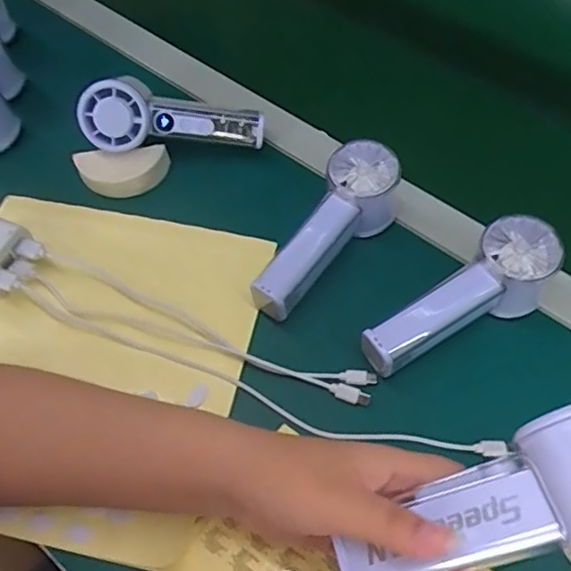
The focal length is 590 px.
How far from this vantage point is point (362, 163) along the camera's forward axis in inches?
17.94

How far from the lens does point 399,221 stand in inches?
19.20

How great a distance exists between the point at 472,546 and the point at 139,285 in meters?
0.31

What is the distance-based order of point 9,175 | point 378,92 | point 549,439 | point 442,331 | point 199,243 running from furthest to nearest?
point 378,92, point 9,175, point 199,243, point 442,331, point 549,439

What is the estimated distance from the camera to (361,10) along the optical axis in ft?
3.49

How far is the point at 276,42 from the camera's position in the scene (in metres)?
1.09

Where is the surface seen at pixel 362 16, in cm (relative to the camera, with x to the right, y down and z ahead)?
(14.2, -49.3, 108.3)

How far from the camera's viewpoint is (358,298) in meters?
0.51

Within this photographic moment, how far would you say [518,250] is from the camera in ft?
1.35

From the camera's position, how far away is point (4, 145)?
1.743 ft

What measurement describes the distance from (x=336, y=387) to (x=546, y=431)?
174 mm

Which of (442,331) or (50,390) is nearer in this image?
(50,390)

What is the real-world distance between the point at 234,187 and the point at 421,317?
0.23 meters

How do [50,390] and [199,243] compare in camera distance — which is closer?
[50,390]

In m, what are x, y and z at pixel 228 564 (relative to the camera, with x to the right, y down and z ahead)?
(-0.034, 0.165, 0.350)

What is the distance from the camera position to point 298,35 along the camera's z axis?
108.4 centimetres

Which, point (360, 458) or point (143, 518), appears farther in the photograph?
point (143, 518)

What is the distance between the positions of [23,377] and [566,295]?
15.01 inches

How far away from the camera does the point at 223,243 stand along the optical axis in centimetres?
47.6

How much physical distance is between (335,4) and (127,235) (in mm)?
753

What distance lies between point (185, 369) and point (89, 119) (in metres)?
0.23

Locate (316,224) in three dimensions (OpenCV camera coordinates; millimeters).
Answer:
(23, -45, 437)

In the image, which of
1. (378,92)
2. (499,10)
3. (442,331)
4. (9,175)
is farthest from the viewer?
(378,92)
